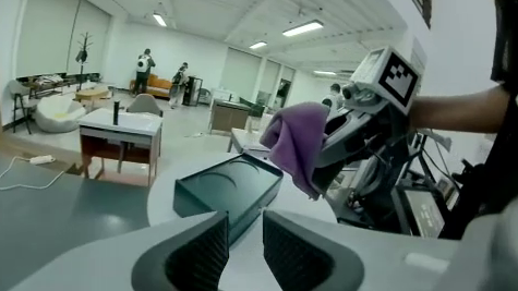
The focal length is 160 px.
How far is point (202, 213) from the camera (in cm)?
26.7
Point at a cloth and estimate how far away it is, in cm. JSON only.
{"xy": [296, 141], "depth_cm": 20.2}
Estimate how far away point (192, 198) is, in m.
0.274
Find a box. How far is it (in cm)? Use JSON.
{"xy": [225, 196], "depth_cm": 30.3}
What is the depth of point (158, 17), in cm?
365.4
